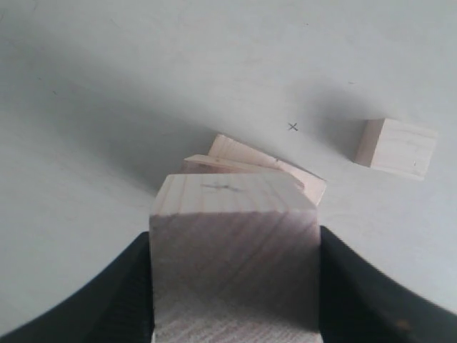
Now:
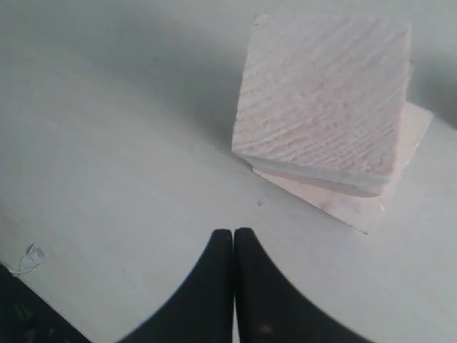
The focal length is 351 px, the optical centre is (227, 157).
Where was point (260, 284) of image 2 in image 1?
on the gripper
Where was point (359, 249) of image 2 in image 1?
hidden
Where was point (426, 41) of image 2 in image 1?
[325, 76]
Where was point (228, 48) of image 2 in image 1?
[135, 81]
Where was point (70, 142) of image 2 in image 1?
out of view
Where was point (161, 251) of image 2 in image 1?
hidden
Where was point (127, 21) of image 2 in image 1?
[14, 47]
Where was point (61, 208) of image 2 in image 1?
out of view
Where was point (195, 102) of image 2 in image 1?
[107, 140]
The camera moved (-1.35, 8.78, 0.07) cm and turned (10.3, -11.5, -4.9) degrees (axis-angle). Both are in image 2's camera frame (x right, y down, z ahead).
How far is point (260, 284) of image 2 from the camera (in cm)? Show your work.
In image 1: it moves with the camera, so can't triangulate
Depth by eye ≈ 8.2 cm
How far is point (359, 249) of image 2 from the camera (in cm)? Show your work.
In image 1: hidden, so can't triangulate
Depth by eye ≈ 27.6 cm
